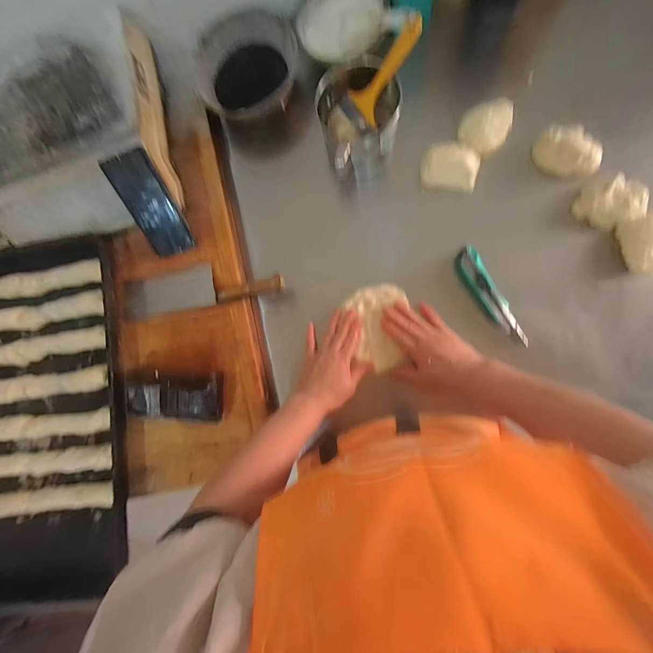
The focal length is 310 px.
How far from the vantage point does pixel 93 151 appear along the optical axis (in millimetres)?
478

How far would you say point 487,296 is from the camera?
499 millimetres

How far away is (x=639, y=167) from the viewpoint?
1.629ft

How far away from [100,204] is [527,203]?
2.384ft

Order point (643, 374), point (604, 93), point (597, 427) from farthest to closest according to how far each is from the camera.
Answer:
point (604, 93) > point (643, 374) > point (597, 427)

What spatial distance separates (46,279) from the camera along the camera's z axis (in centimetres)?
58.4

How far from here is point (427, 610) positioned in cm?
15.7

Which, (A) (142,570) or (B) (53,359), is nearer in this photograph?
(A) (142,570)

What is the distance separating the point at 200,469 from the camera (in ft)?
1.718

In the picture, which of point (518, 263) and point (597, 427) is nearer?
point (597, 427)

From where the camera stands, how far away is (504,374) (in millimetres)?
422

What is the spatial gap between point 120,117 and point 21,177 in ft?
0.665

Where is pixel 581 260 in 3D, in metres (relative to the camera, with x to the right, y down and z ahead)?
(0.410, -0.107, 0.497)

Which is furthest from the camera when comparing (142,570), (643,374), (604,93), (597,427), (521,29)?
(521,29)

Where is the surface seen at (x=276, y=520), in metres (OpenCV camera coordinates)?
(-0.038, 0.149, 0.237)

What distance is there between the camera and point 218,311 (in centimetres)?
53.3

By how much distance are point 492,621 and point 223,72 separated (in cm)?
79.8

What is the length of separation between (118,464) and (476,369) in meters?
0.589

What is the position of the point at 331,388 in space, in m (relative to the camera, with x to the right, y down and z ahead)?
(0.007, 0.093, 0.468)

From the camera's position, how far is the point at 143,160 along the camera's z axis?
48.2 centimetres

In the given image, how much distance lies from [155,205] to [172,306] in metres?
0.170

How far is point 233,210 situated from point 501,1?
1.896 feet

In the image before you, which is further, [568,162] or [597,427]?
[568,162]
